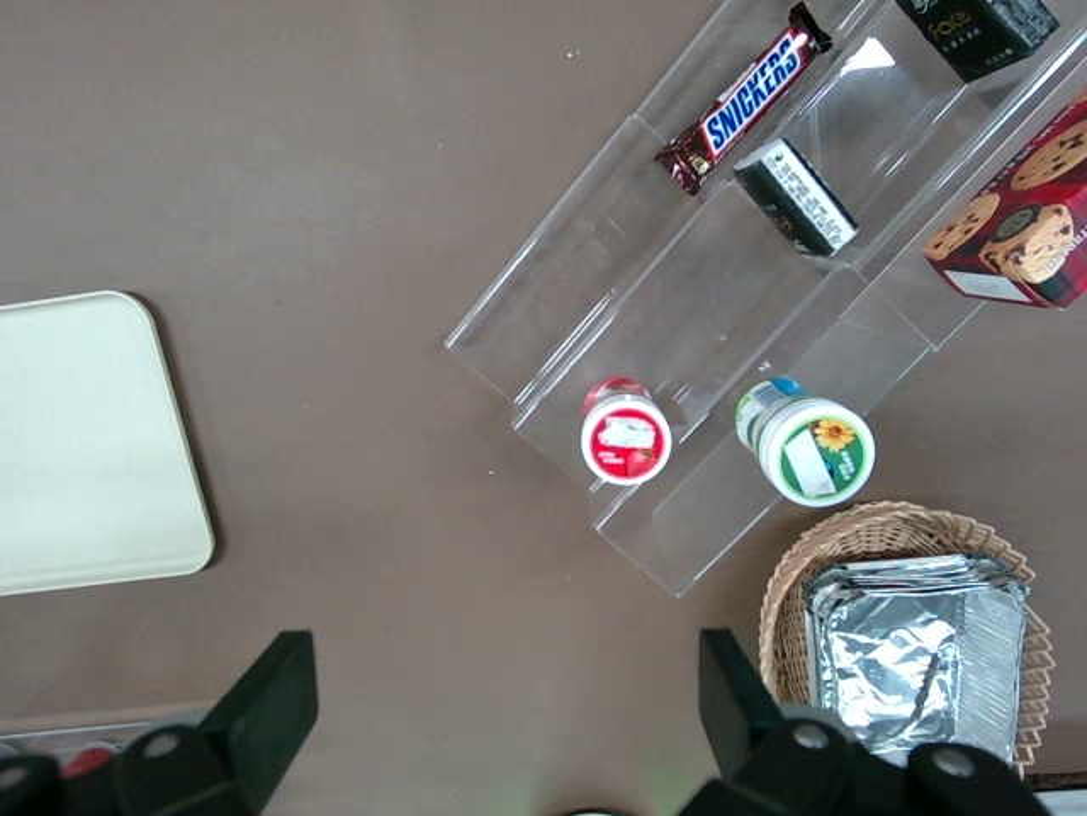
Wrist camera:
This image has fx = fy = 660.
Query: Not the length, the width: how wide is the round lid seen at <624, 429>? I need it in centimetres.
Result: 5.5 centimetres
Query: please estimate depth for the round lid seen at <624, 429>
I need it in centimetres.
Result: 39.7 centimetres
